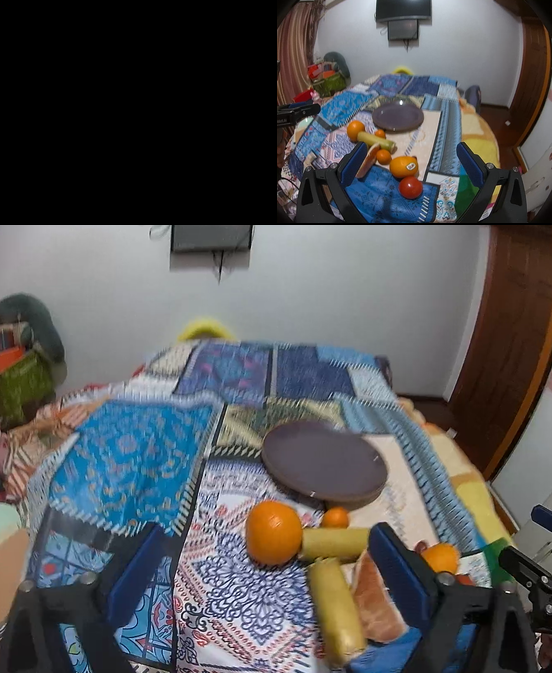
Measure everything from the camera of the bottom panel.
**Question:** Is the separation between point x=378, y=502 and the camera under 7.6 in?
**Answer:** no

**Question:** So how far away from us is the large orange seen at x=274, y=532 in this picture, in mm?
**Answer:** Close to 224 mm.

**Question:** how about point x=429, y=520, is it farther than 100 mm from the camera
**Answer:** yes

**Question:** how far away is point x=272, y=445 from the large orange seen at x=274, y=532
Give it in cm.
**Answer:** They're about 17.3 cm apart.

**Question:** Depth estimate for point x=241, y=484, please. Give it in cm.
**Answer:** It's 32.2 cm away.

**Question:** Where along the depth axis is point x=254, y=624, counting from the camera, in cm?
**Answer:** 18.6 cm, roughly.

